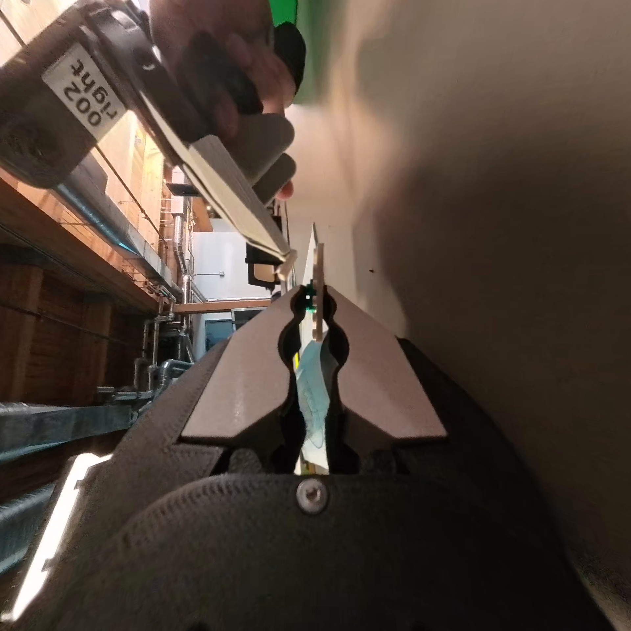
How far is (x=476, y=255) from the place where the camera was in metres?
0.069

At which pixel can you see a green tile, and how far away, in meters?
(310, 297), 0.135 meters

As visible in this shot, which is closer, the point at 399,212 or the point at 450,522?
the point at 450,522

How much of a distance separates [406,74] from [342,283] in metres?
0.117

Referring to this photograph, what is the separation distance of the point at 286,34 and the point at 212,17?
51mm

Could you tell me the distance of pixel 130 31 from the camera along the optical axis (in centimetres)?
12.0

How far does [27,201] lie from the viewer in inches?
92.30

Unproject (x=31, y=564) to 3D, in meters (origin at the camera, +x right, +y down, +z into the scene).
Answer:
(-0.411, 0.360, 0.383)

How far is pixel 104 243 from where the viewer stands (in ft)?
12.363

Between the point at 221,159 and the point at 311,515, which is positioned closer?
the point at 311,515

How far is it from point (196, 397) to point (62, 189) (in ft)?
11.830

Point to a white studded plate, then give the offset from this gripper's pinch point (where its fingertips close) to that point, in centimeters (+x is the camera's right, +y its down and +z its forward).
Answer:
[319, 273], offset (0.2, -0.5, -2.3)

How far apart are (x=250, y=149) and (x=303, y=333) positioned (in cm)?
27.4

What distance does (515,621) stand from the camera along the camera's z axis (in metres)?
0.037

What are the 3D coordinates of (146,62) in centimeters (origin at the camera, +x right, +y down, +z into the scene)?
(-7.7, -11.5, 12.0)

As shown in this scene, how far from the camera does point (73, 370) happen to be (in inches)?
137.49

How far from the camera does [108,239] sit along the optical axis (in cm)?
330.7

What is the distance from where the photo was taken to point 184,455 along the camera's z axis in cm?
6.0

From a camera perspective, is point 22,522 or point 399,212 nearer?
point 399,212
